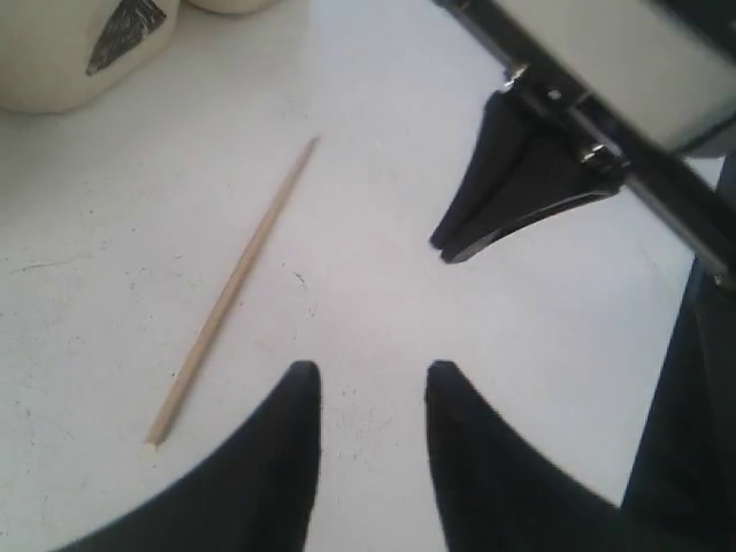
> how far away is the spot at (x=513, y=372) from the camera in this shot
around 38.2 centimeters
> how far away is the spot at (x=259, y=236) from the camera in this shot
around 37.7 centimeters
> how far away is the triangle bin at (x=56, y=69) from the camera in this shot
around 33.3 centimeters
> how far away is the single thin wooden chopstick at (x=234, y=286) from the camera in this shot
around 35.1 centimeters
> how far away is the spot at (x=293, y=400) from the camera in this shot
around 9.6 centimeters
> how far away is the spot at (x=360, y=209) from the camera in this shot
around 41.9 centimeters
